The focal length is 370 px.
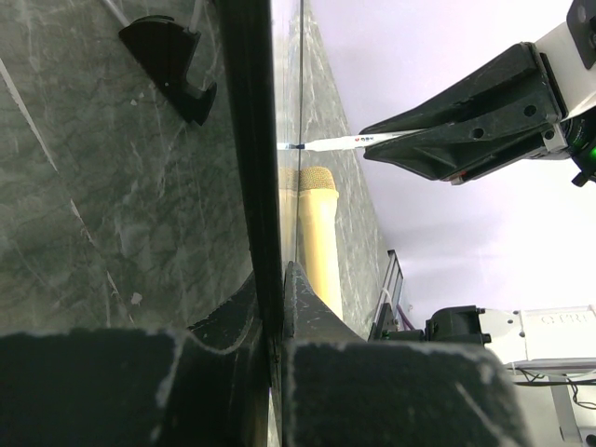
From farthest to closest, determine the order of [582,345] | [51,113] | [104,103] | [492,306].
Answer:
[492,306], [582,345], [104,103], [51,113]

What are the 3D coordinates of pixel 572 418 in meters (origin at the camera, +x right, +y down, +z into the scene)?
(0.586, 0.410, 0.768)

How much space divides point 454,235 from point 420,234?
7.0 cm

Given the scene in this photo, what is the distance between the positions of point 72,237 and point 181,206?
0.080 metres

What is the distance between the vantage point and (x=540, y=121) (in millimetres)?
230

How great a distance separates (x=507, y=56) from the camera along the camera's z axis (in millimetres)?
244

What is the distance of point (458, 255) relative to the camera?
78.5 centimetres

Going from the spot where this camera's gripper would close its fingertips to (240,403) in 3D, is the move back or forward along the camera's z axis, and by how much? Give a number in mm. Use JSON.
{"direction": "back", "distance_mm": 91}

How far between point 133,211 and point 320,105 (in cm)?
43.2

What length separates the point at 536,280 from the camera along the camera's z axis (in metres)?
0.763

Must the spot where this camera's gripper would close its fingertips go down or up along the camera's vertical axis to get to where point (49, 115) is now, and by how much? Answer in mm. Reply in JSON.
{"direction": "up", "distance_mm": 72}

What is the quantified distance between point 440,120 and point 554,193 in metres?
0.562

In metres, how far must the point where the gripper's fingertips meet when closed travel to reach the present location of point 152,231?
0.108

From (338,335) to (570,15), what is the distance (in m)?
0.272

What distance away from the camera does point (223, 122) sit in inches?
12.35

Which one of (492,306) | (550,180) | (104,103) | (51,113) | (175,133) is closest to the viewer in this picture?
(51,113)

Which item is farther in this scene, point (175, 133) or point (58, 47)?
point (175, 133)

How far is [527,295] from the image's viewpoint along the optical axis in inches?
30.79

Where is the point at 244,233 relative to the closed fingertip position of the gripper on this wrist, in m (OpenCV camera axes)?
(-0.038, -0.011, 0.158)

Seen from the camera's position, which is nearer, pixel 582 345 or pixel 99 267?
pixel 99 267

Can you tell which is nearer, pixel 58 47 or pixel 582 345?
pixel 58 47

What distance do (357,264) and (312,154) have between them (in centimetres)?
18.6

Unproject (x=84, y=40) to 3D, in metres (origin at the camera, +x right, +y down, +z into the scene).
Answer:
(-0.120, -0.105, 0.204)

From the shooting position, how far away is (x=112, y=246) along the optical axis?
0.193m

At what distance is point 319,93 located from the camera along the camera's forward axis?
587mm

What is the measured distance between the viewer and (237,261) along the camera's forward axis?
0.290 metres

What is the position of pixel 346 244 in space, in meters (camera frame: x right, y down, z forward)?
(0.075, 0.028, 0.543)
